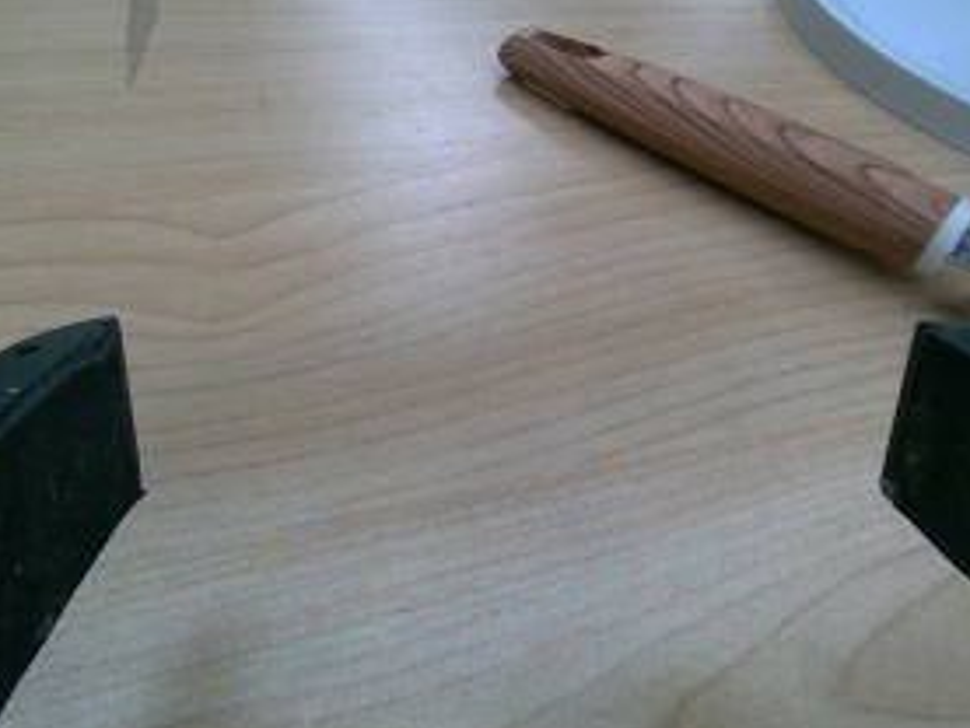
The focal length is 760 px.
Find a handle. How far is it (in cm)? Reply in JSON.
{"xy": [831, 183], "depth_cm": 16.5}
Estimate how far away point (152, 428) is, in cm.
13.5
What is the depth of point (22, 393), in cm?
7.1
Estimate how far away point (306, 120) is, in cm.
19.7
